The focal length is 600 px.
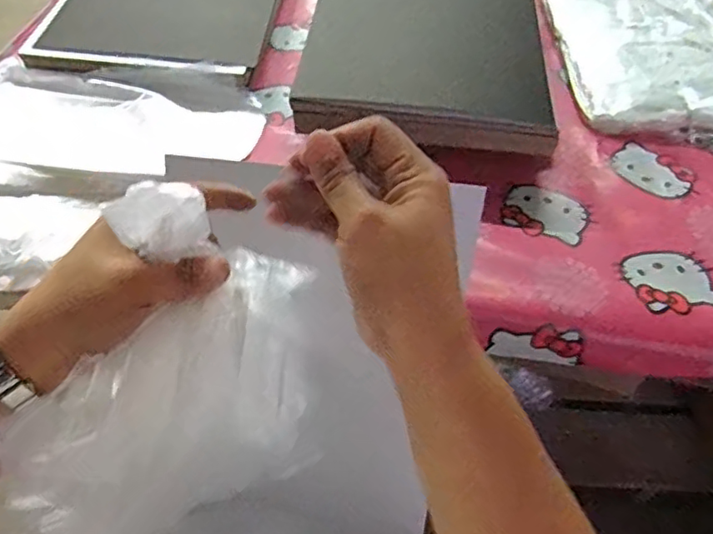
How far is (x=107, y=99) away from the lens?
0.654 meters

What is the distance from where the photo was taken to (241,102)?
2.176ft

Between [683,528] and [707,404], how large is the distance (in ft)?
0.688

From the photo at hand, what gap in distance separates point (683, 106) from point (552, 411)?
596 millimetres

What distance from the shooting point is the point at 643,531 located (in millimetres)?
1030

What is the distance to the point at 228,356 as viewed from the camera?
12.76 inches

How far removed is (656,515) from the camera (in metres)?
1.028

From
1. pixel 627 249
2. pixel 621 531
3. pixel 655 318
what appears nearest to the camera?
pixel 655 318

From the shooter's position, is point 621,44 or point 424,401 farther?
point 621,44

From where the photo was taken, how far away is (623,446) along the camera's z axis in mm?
1079

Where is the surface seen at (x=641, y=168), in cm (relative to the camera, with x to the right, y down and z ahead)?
(29.1, -9.9, 63.7)

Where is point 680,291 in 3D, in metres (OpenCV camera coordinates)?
(0.279, 0.022, 0.535)

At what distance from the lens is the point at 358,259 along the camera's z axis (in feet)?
0.955

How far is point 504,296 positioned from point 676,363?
0.497ft

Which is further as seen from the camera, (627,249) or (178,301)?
(627,249)

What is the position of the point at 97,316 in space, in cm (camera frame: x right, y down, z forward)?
(-13.8, 2.6, 31.1)

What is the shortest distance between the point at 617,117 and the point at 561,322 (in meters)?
0.286

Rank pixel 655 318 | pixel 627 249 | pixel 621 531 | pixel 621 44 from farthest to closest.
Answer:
pixel 621 531, pixel 621 44, pixel 627 249, pixel 655 318

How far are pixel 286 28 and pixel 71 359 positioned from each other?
1.985ft

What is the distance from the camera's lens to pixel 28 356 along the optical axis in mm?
308

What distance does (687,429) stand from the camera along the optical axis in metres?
1.040

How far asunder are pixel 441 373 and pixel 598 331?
0.267 meters

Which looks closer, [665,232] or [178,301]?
[178,301]
